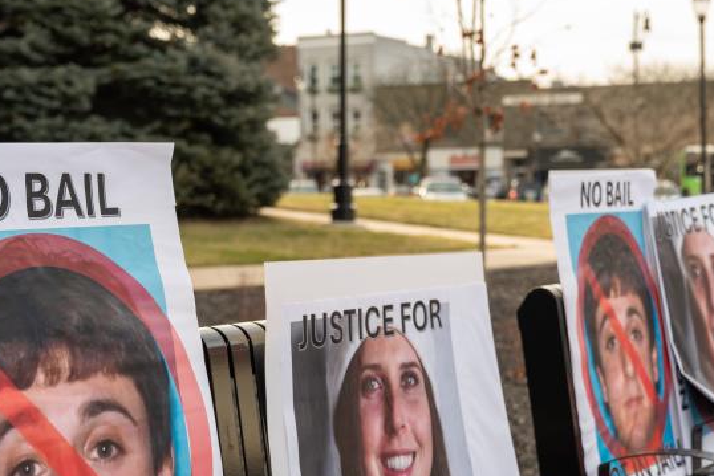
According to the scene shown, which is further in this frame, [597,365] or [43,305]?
[597,365]

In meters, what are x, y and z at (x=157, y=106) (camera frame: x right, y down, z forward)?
(-3.30, -2.17, 21.25)

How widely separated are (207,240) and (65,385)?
54.2ft

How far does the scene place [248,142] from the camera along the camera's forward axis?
2212cm

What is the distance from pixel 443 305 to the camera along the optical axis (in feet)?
9.98

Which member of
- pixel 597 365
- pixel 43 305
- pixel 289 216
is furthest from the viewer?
pixel 289 216

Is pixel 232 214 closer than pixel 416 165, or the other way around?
pixel 232 214

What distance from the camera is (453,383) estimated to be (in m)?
3.00

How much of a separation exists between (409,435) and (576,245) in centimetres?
98

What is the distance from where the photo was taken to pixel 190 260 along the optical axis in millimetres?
16068

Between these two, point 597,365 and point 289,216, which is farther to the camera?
point 289,216

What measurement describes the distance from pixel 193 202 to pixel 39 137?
2755 millimetres

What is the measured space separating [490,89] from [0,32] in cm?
1195

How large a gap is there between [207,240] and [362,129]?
58.9 metres

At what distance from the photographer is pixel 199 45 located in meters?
21.3

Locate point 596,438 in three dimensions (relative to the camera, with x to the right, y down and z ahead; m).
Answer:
(0.65, 0.55, 3.35)

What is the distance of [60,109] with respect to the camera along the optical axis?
20.3 m

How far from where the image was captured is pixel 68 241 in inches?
89.1

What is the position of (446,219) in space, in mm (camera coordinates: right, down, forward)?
(1952, -405, 27247)

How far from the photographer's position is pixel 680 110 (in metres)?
43.9

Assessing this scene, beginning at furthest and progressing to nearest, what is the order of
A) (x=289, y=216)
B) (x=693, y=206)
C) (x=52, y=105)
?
(x=289, y=216)
(x=52, y=105)
(x=693, y=206)

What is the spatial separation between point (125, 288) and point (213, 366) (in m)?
0.29

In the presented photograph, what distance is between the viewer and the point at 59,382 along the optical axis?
2150mm
